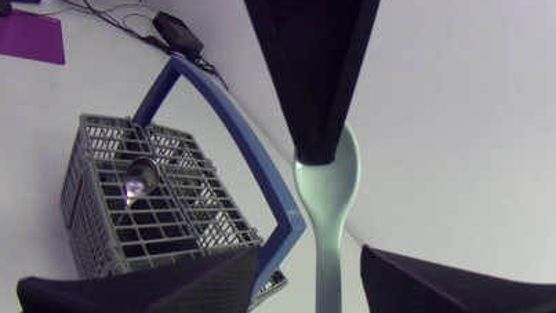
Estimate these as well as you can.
**Question:** Find the depth of the basket at <148, 208>.
**Answer:** 24.1 cm.

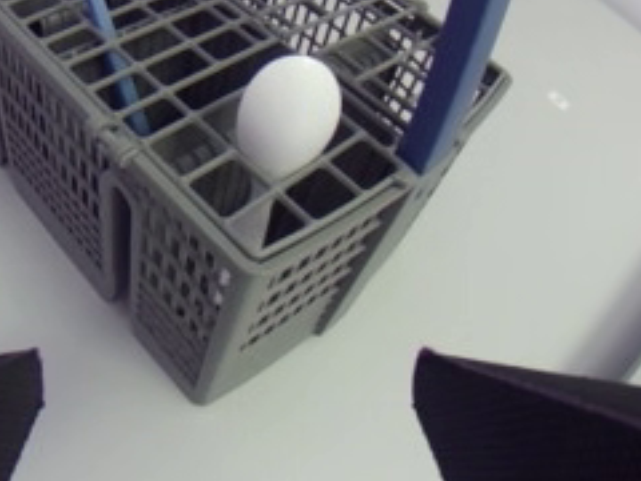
**Question:** Find the depth of the white spoon at <292, 108>.
**Answer:** 15.3 cm.

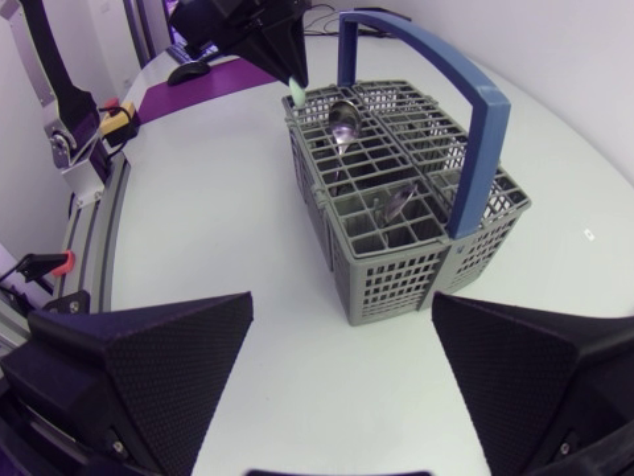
**Question:** Find the depth of the point at <153, 300>.
**Answer:** 29.4 cm.

